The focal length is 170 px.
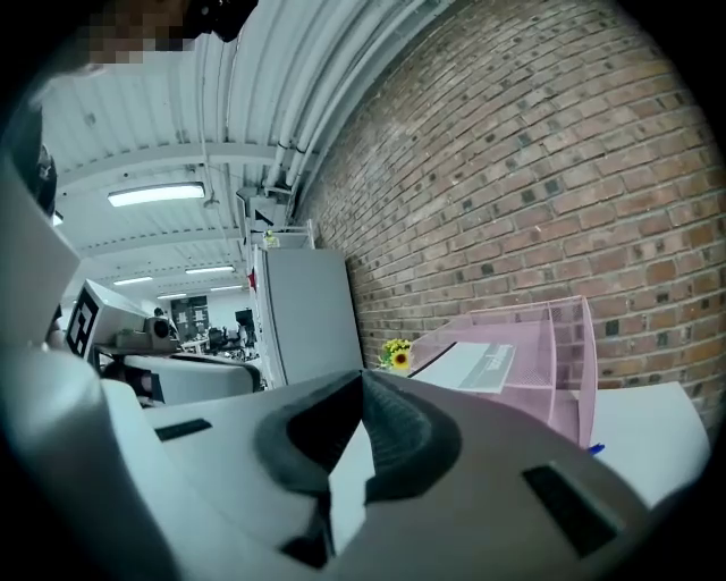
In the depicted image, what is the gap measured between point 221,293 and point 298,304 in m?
3.919

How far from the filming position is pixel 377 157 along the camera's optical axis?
823 mm

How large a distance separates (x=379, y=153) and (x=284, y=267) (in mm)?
822

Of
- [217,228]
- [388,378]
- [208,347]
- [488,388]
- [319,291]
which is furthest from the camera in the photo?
[208,347]

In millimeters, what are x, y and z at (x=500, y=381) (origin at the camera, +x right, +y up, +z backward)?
(174, -118, -166)

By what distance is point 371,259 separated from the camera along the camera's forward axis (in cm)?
98.4

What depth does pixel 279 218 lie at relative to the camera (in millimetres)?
2252

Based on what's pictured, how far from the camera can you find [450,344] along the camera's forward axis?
0.356 metres

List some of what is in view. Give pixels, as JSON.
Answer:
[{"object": "organizer", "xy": [539, 364]}]

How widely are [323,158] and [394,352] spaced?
173.8 cm

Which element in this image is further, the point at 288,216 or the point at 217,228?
the point at 217,228

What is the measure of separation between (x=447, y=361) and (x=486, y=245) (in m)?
0.420

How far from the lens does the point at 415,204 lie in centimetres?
68.3

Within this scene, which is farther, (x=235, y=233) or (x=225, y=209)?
(x=235, y=233)

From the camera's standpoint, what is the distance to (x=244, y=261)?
3274 millimetres

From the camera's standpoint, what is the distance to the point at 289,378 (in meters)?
0.795

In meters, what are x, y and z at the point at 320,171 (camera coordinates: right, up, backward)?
(-0.417, 1.153, -1.478)

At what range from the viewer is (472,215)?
498 mm
